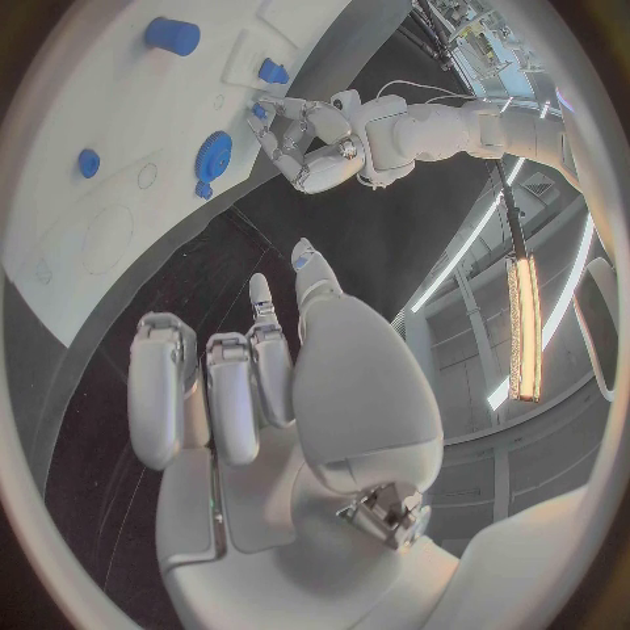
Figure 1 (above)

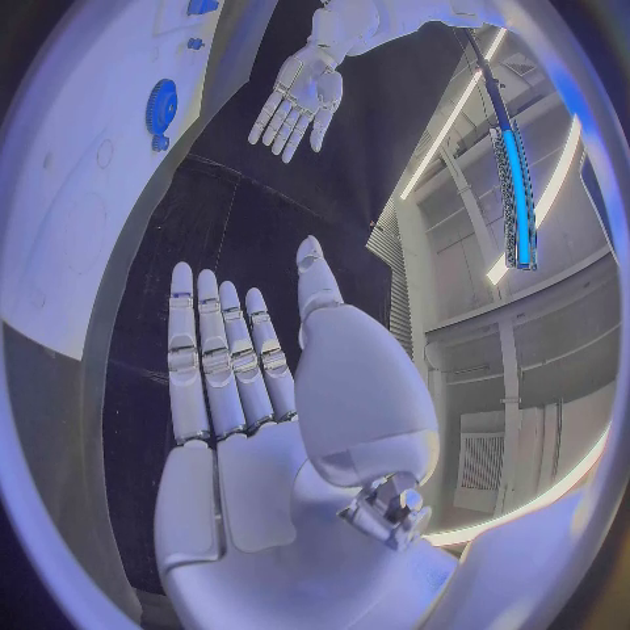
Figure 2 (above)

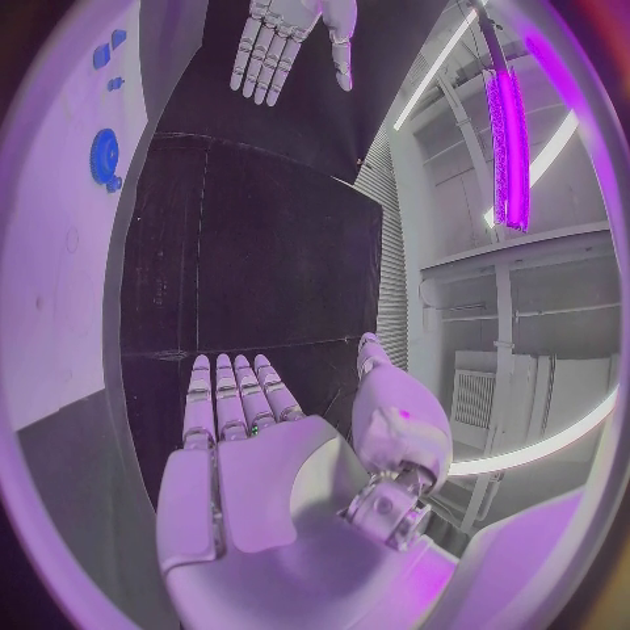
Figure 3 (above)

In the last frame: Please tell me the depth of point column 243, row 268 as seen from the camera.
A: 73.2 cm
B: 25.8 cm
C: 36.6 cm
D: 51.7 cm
A
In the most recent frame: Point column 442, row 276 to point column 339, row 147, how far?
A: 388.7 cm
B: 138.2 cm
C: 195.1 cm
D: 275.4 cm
B
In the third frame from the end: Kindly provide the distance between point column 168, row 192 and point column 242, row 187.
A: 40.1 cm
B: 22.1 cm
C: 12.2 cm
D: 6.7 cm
B
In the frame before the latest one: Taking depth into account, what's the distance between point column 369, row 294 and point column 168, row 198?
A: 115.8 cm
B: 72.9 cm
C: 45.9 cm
A
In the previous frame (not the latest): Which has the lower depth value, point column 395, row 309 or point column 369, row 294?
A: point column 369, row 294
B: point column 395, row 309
A
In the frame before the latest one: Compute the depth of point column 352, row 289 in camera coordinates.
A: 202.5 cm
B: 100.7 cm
B
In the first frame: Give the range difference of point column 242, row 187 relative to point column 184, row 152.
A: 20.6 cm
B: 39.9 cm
A
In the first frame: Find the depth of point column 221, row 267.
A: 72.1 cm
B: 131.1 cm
A
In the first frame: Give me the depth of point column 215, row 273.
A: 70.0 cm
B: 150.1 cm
A
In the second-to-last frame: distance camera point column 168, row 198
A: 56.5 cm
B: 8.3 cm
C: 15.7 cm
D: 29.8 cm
A
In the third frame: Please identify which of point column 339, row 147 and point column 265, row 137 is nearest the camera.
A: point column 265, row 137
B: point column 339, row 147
A
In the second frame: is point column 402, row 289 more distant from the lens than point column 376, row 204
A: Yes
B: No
A
